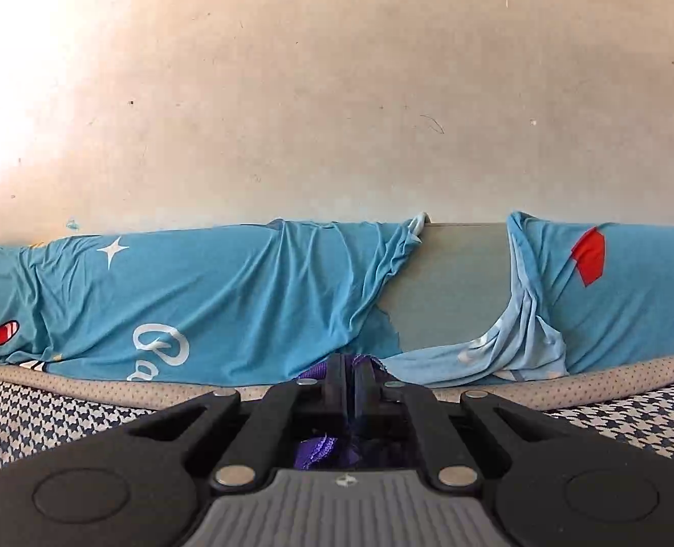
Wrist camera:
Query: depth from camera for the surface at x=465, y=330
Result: 35.2 cm
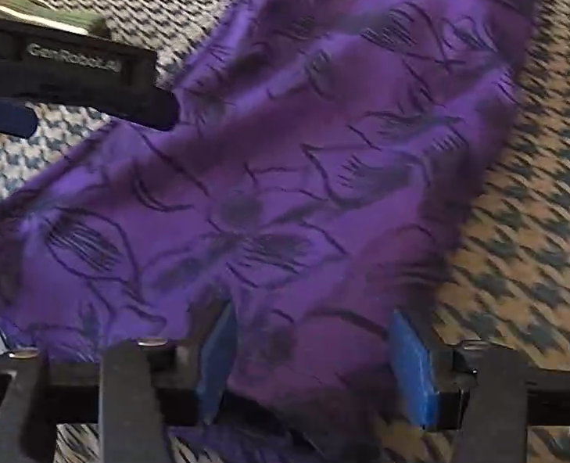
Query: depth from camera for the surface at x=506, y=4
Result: 34.9 cm
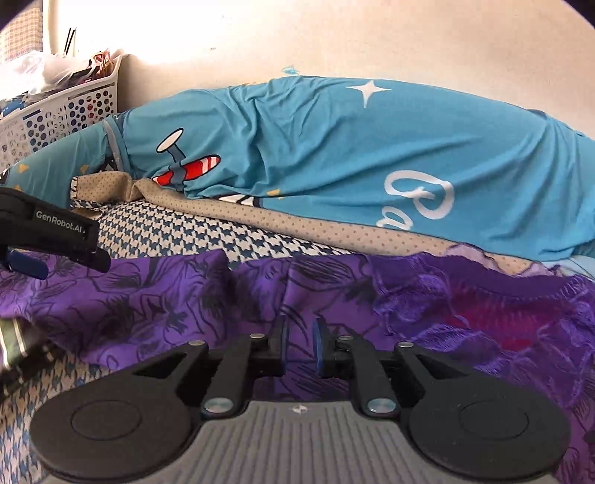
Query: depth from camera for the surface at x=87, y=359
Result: 17.4 cm
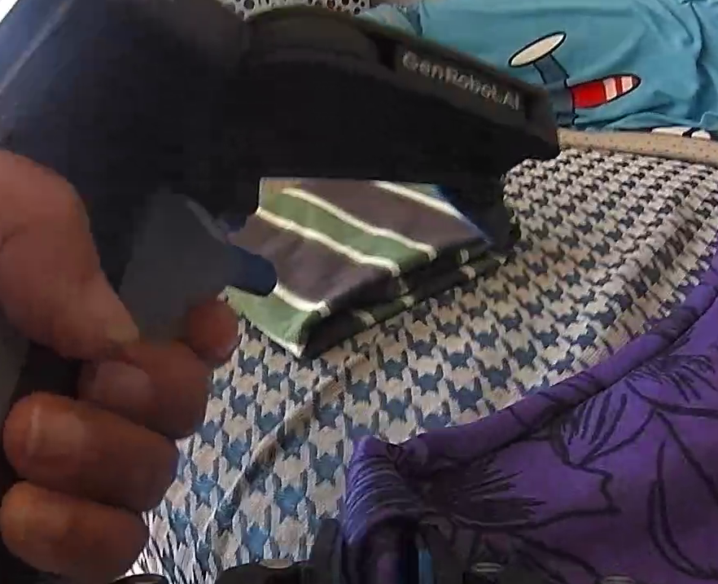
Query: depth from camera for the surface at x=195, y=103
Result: 12.3 cm
